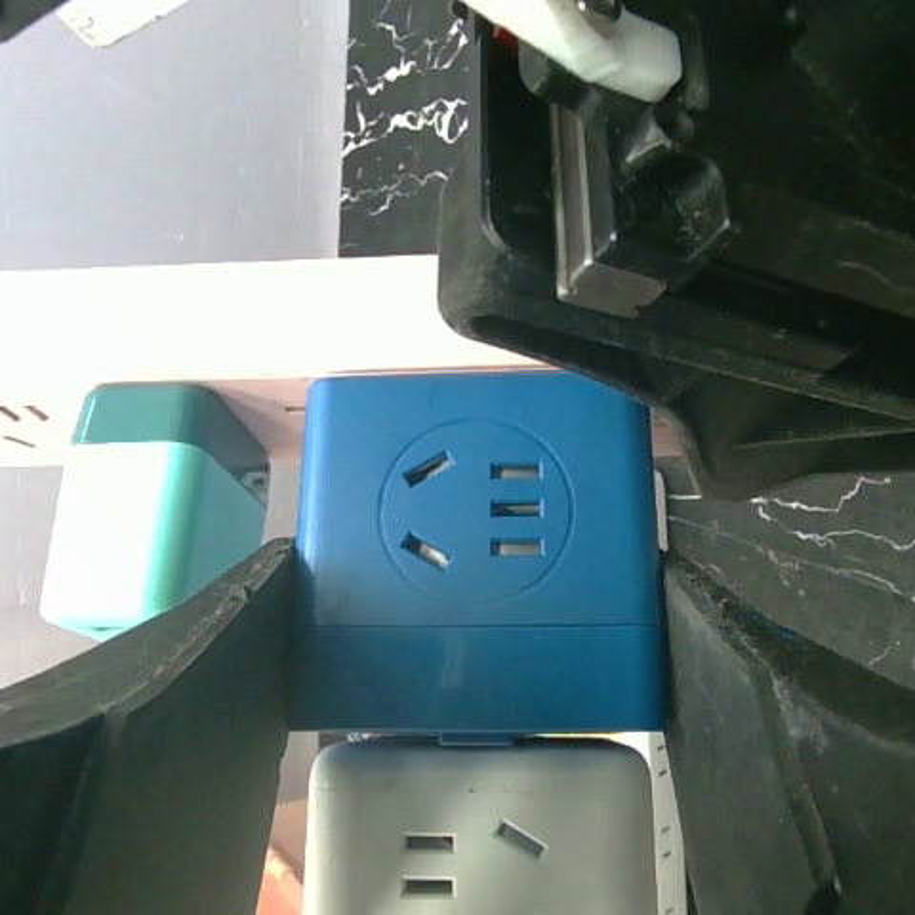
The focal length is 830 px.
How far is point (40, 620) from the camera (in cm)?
55.9
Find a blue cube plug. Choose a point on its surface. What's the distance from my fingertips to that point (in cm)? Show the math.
Where the fingertips would meet: pixel (475, 563), depth ≈ 14.9 cm
Blue cube plug: pixel (477, 624), depth ≈ 12.5 cm
Forward = object depth − fingertip depth = 12.5 − 14.9 = -2.4 cm
Right of the fingertips ≈ 0.1 cm
Down from the fingertips ≈ 0.6 cm
Straight-line distance = √(forward² + right² + down²) = √((-2.4)² + 0.1² + 0.6²) = 2.5 cm
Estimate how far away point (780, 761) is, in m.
0.080
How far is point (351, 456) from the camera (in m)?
0.132
